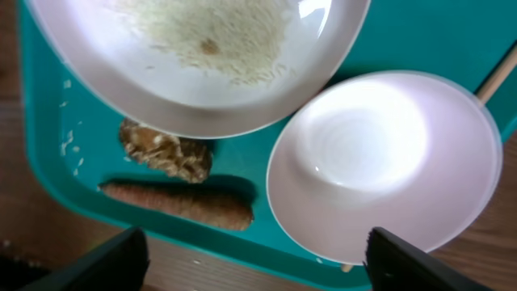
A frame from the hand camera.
Where does the rice-strewn white plate seen at (x=186, y=102) lie vertically with respect to the gripper's line of approach, according to the wrist camera?
up by 24 mm
Looking at the image, how far left or right of the fingertips is the rice-strewn white plate seen at (x=186, y=102)?
left by 47 mm
How far is it, along the gripper's heading, from the fingertips to the rice-strewn white plate seen at (x=186, y=102)?
99 mm
